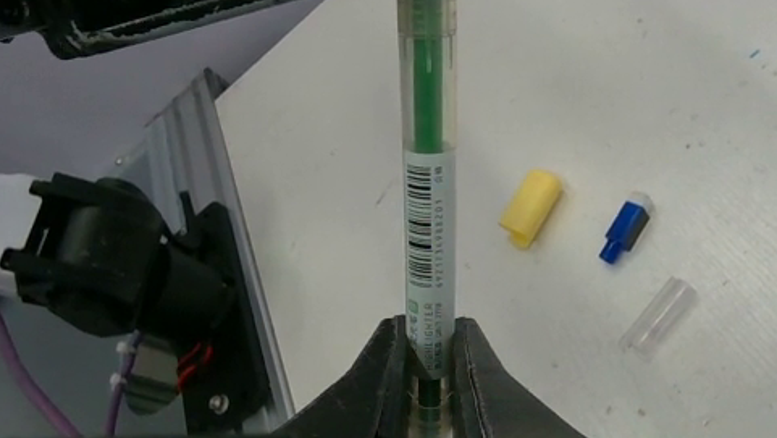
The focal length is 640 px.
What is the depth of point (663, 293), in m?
0.32
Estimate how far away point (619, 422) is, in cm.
30.3
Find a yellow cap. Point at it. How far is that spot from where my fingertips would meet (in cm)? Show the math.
Where the fingertips would meet: at (430, 301), depth ≈ 14.9 cm
Yellow cap: at (537, 197), depth ≈ 36.3 cm
Ahead = object depth - fingertip depth = 36.3 - 14.9 = 21.4 cm
Right of the fingertips ≈ 5.9 cm
Down from the fingertips ≈ -3.3 cm
Total distance = √(ahead² + right² + down²) = √(21.4² + 5.9² + (-3.3)²) = 22.4 cm
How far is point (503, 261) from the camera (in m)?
0.38
